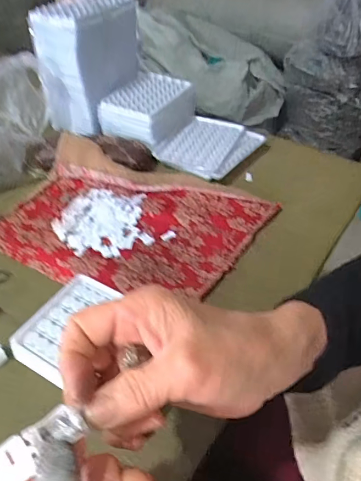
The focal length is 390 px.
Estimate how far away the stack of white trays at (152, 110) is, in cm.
58.9
